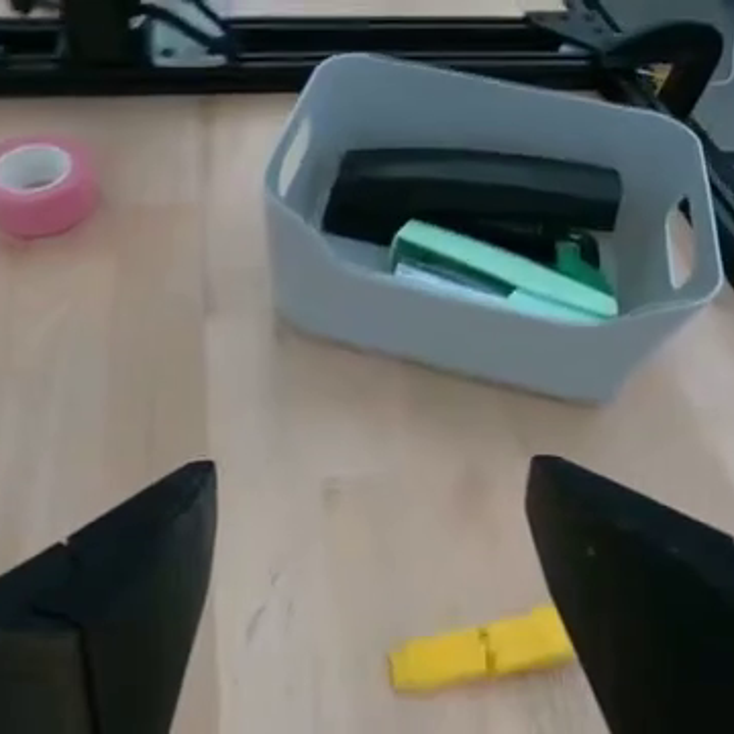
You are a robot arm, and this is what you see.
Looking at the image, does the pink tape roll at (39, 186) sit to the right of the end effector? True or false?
false
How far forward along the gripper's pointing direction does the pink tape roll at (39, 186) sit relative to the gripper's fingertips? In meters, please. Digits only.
0.289
